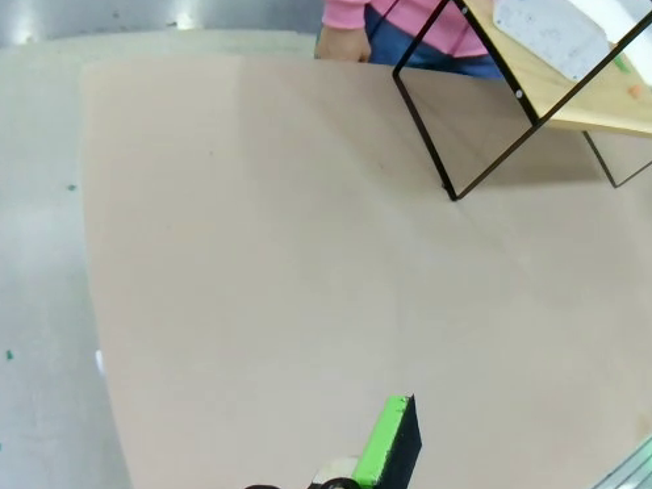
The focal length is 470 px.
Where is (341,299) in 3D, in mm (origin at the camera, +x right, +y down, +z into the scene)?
(14, 52, 453)

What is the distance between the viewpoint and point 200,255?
400 mm

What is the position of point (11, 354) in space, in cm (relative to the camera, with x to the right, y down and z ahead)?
(-71.5, 22.9, 89.0)

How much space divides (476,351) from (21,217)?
1095 millimetres

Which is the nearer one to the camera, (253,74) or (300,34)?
(253,74)

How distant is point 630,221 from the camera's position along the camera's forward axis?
753 mm

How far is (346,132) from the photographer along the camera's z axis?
56.2 centimetres

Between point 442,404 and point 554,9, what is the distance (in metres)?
0.405

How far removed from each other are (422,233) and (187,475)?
14.56 inches

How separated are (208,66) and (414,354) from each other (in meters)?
0.394

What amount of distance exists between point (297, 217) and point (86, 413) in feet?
2.556

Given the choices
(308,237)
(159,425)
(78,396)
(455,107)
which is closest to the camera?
(159,425)

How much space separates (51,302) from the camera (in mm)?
985

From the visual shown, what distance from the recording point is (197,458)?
0.314m

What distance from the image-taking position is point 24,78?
119.1 cm

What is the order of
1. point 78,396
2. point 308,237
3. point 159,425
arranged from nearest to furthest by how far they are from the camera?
point 159,425
point 308,237
point 78,396

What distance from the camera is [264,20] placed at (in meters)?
1.737

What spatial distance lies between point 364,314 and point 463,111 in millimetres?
383

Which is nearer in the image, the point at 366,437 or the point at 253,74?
the point at 366,437

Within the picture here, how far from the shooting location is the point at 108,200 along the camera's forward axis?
0.380 m

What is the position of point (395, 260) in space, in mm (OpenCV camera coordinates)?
(75, 17, 514)

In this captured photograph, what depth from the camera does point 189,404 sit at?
1.092 ft

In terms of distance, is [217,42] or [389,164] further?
[217,42]
